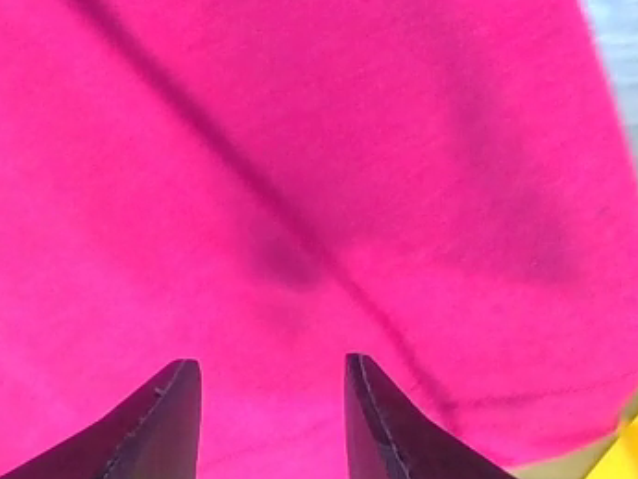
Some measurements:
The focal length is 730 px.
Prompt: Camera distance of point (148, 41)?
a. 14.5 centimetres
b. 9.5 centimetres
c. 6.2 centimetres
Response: a

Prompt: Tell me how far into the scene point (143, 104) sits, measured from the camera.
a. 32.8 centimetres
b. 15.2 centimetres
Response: b

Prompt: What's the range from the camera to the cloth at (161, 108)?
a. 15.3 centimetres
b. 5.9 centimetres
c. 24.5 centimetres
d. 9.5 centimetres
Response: a

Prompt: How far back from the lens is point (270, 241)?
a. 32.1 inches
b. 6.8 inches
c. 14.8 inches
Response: b

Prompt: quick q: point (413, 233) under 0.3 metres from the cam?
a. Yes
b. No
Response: a

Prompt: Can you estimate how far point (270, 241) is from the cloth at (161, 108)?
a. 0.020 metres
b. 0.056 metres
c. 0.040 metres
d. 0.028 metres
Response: c

